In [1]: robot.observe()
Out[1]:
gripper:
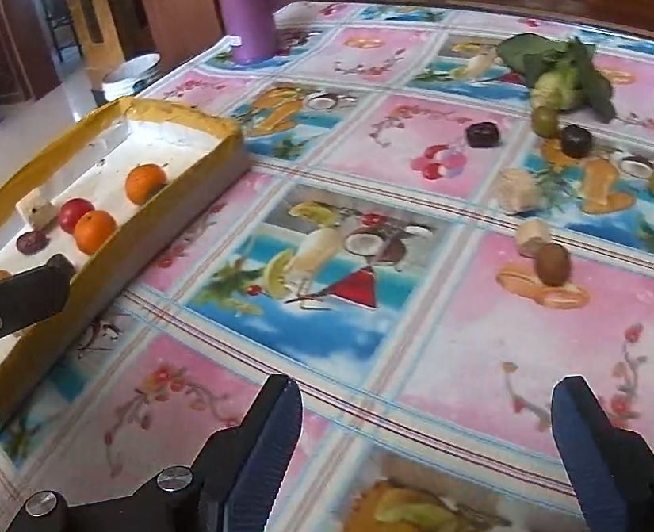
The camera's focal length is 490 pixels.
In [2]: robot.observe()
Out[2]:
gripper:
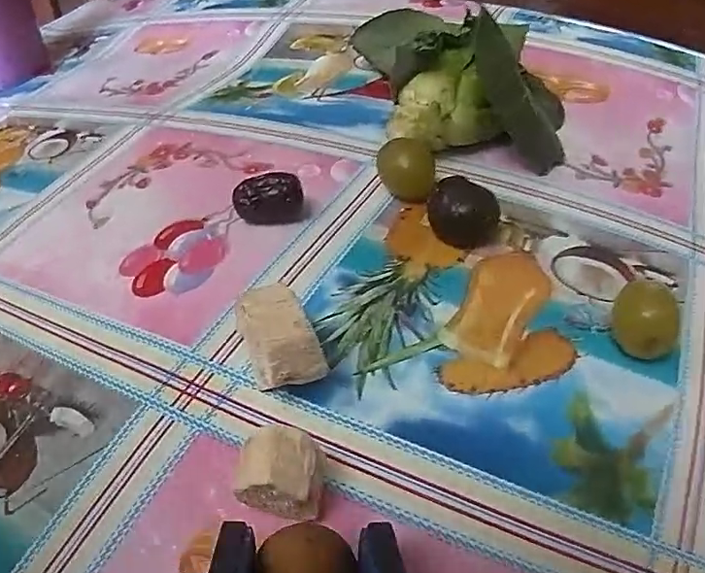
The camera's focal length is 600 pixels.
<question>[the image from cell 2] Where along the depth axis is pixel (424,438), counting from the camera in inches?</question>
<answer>6.2 in</answer>
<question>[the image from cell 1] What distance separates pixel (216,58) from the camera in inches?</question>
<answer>23.4 in</answer>
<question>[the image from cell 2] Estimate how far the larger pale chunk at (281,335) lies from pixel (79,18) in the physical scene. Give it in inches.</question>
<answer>20.6 in</answer>
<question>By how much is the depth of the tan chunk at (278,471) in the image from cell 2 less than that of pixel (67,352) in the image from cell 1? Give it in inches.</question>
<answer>6.2 in</answer>
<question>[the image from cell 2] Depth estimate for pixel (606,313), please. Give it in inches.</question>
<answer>7.6 in</answer>
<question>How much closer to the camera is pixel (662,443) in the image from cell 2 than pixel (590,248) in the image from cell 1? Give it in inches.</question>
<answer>4.4 in</answer>
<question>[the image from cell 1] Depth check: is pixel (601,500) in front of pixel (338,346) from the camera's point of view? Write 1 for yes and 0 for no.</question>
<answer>1</answer>
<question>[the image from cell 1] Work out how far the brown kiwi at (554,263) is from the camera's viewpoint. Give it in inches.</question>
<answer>9.5 in</answer>
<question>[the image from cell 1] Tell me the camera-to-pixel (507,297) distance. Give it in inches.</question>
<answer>10.0 in</answer>
